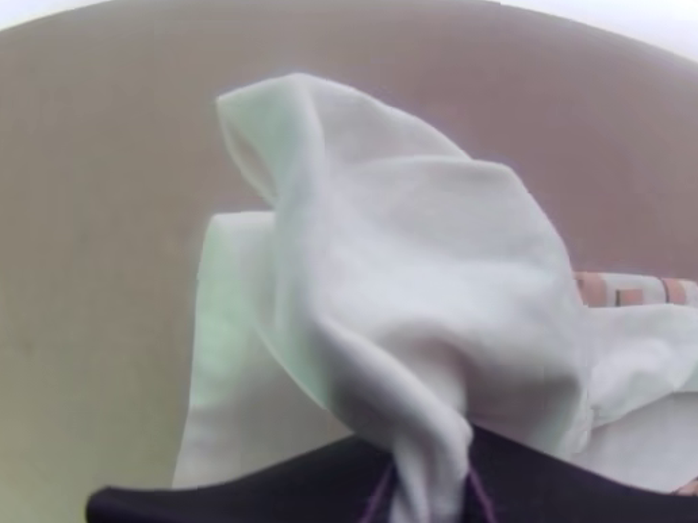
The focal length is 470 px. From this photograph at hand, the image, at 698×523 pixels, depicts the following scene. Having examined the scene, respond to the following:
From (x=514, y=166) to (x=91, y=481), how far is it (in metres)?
0.270

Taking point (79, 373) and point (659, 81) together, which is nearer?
point (79, 373)

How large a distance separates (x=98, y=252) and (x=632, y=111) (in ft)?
0.989

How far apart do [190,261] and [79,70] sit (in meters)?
0.132

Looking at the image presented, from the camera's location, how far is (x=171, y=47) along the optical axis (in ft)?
0.708

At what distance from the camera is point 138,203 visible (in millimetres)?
208

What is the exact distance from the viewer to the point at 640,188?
0.746 feet

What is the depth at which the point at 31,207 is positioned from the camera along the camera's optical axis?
20.4 cm

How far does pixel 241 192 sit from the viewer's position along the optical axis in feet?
0.695

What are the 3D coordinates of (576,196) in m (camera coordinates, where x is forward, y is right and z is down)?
(0.224, 0.118, -0.037)

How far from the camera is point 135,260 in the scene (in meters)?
0.206

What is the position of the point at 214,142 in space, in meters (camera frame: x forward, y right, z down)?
(0.213, -0.065, -0.057)

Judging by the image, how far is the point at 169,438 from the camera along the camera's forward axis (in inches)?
7.85

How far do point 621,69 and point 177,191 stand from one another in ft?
0.850

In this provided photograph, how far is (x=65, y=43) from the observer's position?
0.212 m

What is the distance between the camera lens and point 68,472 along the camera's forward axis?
0.193m

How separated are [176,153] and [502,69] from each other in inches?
6.75

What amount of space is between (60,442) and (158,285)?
101 mm

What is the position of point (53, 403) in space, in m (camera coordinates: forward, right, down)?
(0.196, -0.154, 0.066)
